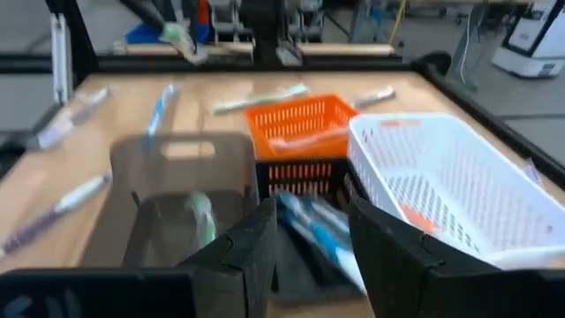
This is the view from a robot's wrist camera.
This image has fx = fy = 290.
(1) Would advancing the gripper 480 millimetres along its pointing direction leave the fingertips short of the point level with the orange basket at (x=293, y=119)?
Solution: No
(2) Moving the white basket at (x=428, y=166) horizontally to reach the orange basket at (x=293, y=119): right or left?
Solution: Left
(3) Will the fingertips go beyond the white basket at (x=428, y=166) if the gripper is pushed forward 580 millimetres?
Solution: Yes
